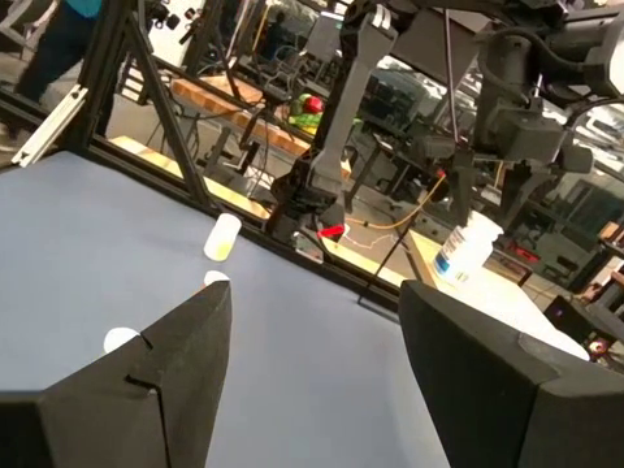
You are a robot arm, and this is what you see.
**Question:** In this photo, does point column 56, row 147 lie less than 1100 mm from the point the shot was taken from? Yes or no?
**Answer:** Yes.

**Question:** Give me the range from the camera to point column 481, row 359. No need to be exact.
**Answer:** Approximately 77 mm.

**Question:** From where the camera sits, does point column 297, row 330 lie nearer than point column 566, row 246? Yes or no?
**Answer:** Yes.

